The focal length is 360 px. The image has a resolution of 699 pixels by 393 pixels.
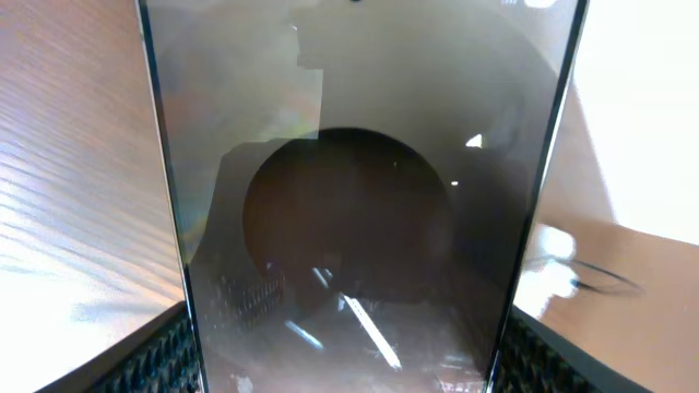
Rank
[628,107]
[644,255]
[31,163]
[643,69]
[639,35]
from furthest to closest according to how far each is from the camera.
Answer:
1. [644,255]
2. [628,107]
3. [643,69]
4. [639,35]
5. [31,163]

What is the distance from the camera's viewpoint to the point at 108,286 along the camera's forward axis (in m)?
0.237

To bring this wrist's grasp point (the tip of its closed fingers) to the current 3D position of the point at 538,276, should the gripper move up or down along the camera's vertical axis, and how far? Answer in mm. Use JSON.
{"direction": "down", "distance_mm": 101}

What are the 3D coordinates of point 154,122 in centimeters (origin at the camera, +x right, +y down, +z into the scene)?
(-12.8, -4.8, 22.7)

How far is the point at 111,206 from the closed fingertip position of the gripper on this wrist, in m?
0.204

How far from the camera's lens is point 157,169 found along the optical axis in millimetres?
237

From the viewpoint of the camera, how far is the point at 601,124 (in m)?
0.633

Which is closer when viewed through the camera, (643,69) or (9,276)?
(9,276)

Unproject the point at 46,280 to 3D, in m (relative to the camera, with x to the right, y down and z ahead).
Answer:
(-0.187, 0.051, 0.215)

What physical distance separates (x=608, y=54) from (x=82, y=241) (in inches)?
25.44

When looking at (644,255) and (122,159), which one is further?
(644,255)

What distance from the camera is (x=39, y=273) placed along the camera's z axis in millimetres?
212

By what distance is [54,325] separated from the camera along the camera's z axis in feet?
0.732

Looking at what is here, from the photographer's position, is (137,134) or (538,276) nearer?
(137,134)

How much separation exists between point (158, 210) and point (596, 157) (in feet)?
2.622

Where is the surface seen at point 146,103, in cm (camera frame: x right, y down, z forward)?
(-13.1, -6.0, 22.4)

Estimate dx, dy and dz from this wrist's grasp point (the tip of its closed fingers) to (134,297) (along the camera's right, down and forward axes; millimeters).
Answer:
(-153, 37, 154)

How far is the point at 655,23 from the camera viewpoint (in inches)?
16.99

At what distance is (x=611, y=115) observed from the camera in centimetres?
60.0

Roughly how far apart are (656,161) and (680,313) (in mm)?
402

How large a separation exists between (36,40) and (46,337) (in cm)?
17.8

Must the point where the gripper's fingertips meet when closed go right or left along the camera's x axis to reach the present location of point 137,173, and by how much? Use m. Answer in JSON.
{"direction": "left", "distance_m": 0.140}

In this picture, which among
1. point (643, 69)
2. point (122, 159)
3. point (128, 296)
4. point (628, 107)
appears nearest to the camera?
point (122, 159)

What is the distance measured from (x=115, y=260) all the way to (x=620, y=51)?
0.636m

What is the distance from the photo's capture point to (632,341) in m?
0.814

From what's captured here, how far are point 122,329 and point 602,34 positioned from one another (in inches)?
25.01

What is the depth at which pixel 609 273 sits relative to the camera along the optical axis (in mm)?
898
